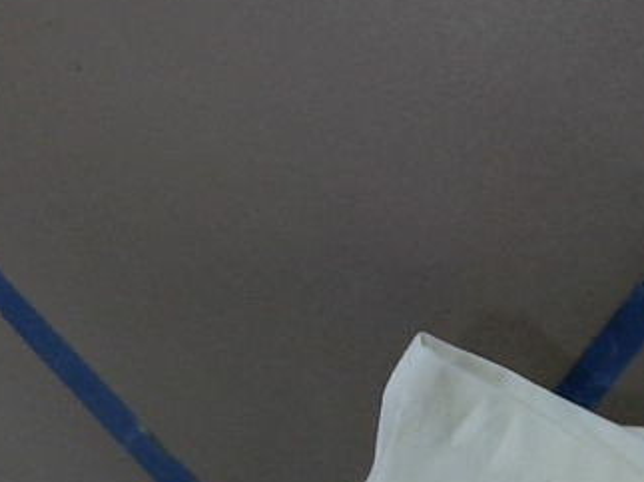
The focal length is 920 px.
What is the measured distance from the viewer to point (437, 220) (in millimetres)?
247

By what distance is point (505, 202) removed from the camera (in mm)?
239

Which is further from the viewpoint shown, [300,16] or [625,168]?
[300,16]

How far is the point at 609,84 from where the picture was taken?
229 mm

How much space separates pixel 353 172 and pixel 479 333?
58mm

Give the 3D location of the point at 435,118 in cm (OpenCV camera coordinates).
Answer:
(3.1, -3.4, 25.0)

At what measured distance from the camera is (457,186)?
0.805ft

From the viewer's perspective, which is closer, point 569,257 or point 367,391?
point 569,257

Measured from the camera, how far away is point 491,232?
0.787ft

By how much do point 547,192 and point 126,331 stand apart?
136mm

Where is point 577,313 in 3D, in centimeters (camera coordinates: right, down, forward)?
(6.4, 1.8, 22.8)

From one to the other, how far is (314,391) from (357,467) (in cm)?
2.4

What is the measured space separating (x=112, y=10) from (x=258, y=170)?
0.079 meters

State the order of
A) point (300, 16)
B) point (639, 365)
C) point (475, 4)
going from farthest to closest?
point (300, 16)
point (475, 4)
point (639, 365)

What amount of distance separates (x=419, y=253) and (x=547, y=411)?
0.055 meters

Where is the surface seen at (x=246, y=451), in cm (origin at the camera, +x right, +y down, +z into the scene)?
(-2.1, 6.0, 26.7)

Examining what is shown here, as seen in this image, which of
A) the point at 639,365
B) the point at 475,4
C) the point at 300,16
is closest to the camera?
the point at 639,365

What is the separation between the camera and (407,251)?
0.821 ft

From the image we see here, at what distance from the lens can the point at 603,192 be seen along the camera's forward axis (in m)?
0.227

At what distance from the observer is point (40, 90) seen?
1.030 feet

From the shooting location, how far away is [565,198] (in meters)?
0.232

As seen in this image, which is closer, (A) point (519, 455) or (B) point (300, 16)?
(A) point (519, 455)
